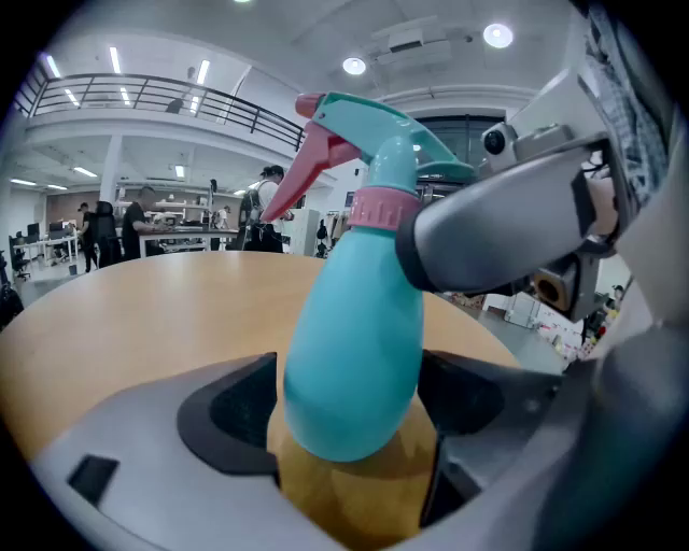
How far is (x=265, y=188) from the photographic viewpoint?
1.30 metres

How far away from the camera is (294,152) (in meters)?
3.21

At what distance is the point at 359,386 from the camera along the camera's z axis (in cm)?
5.5

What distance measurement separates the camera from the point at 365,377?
0.183ft

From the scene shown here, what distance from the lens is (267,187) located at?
4.279ft

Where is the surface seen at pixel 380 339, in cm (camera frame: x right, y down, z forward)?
(1.3, 2.4, 5.8)

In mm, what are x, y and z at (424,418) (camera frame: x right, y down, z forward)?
(65, 119, 101)

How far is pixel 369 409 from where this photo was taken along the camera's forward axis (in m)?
0.06

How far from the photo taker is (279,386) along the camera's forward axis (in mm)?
116

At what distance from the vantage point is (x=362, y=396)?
55 mm

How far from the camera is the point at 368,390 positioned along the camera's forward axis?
0.06 meters
